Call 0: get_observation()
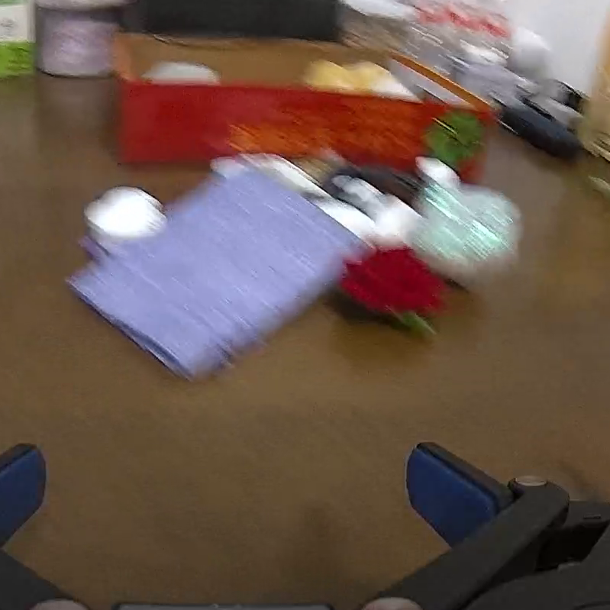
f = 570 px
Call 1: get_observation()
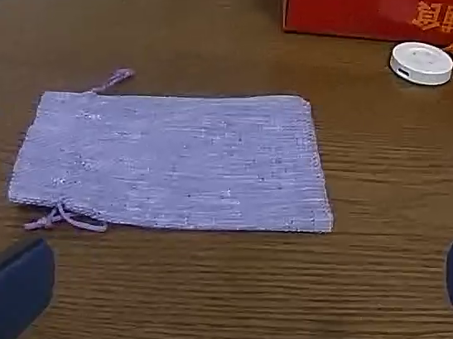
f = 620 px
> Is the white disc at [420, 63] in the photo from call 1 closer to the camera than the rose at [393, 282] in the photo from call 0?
nope
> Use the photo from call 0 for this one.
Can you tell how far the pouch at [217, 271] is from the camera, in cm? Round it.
30
